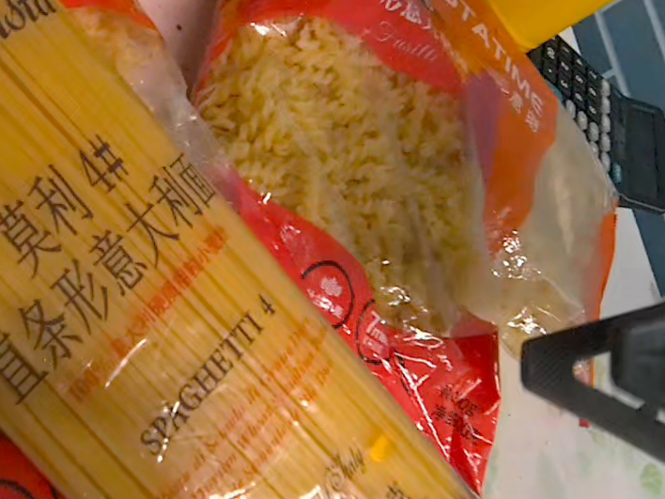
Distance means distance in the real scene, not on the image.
The spot at (375,82) and the spot at (413,155) sit about 34 mm from each other.
From the viewpoint of this photo, the spot at (69,142) is 135 mm away.
Of the spot at (166,488) and the spot at (413,155), the shallower in depth is the spot at (166,488).
Of the pair the spot at (375,82) and the spot at (229,180), the one farther out is the spot at (375,82).
Between the spot at (508,55) and the spot at (131,360), the one that comes first in depth is the spot at (131,360).
The actual distance between the spot at (166,488) and the spot at (229,180) is close to 91 mm.
